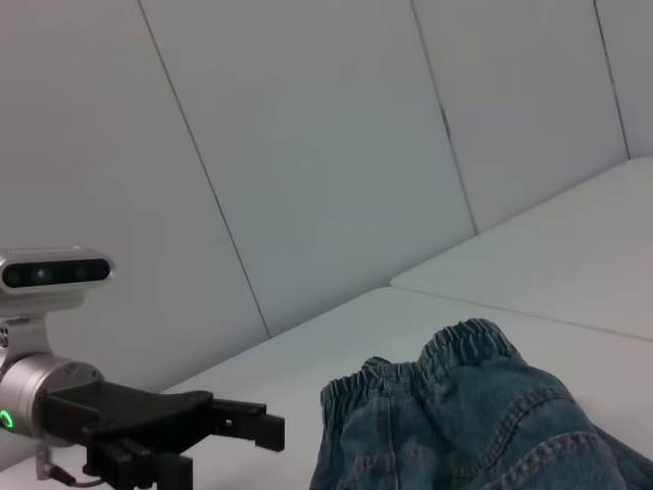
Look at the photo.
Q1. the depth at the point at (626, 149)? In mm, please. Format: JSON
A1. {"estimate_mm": 1127}

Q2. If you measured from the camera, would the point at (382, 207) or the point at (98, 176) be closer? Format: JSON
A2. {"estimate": "point at (98, 176)"}

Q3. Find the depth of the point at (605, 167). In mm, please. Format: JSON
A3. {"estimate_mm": 1122}

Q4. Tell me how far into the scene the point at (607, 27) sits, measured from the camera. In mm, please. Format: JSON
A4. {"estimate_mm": 1046}

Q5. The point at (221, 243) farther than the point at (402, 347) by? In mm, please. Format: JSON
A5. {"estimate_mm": 163}

